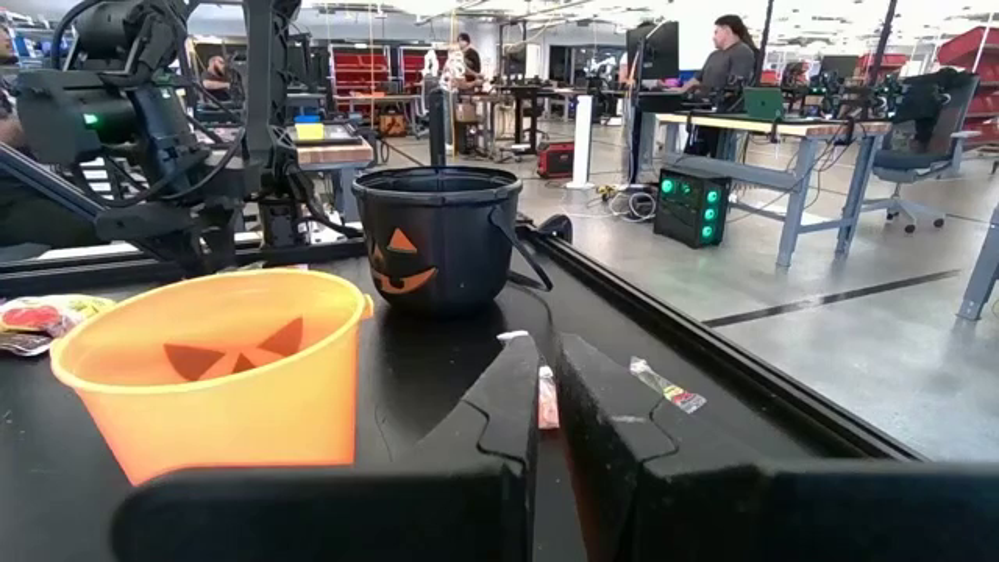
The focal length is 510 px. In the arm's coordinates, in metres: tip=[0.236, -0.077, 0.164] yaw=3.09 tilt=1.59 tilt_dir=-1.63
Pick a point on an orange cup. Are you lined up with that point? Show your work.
Orange cup: pixel (255, 328)
Where the gripper would land if lowered straight down: below the image
Gap right in the image ≈ -0.171 m
Gap up in the image ≈ 0.214 m
Image right, in the arm's axes = (cos(yaw), sin(yaw)) = (cos(3.09), sin(3.09)) = (-0.999, 0.052)
Image up, in the arm's axes = (-sin(yaw), cos(yaw)) = (-0.052, -0.999)
Move = gap right * image right + gap up * image up = -0.171 * (-0.999, 0.052) + 0.214 * (-0.052, -0.999) = (0.160, -0.223) m
Target = tip + move = (0.236, -0.077) + (0.160, -0.223) = (0.396, -0.300) m
Distance to move = sqrt(0.160^2 + (-0.223)^2) = 0.274 m
Lined up (within 0.02 m)? 0.274 >= 0.02, so no
